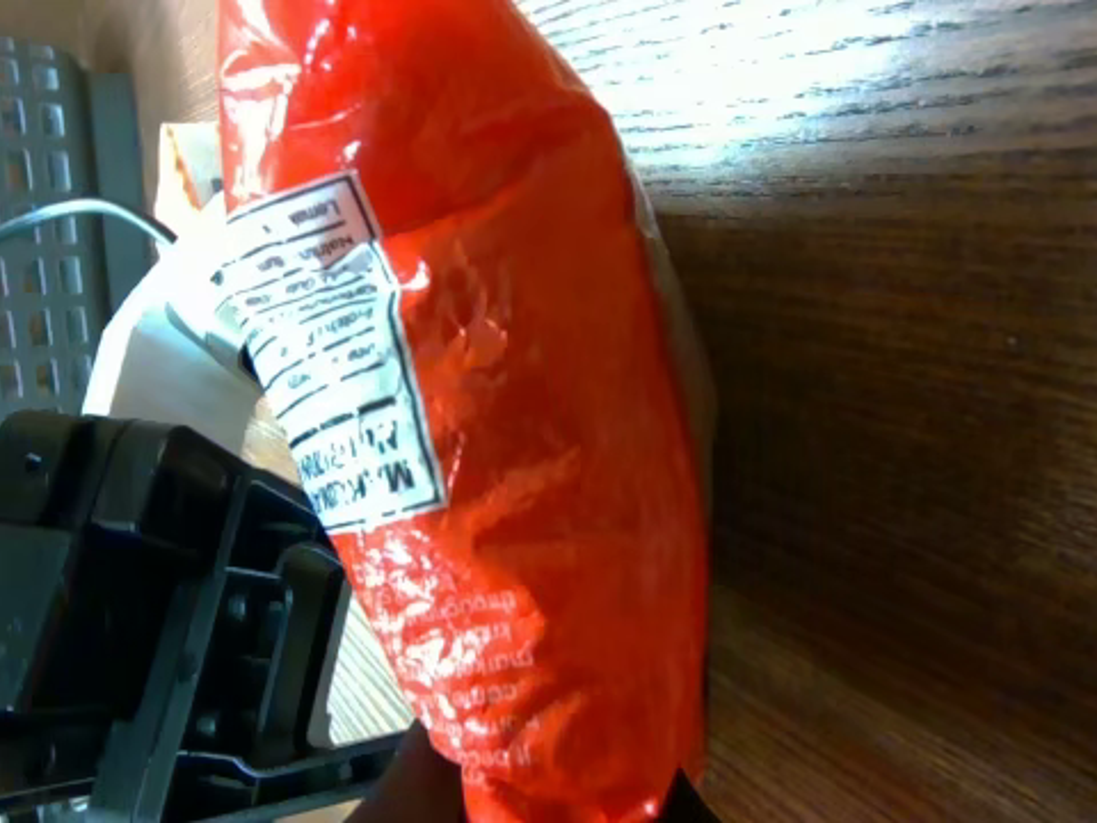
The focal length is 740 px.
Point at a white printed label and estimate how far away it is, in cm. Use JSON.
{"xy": [311, 293], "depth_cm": 7.3}
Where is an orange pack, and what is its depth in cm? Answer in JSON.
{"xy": [444, 300], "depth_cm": 7.0}
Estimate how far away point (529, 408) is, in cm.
7.2
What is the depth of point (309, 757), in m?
0.135
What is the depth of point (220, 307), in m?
0.156
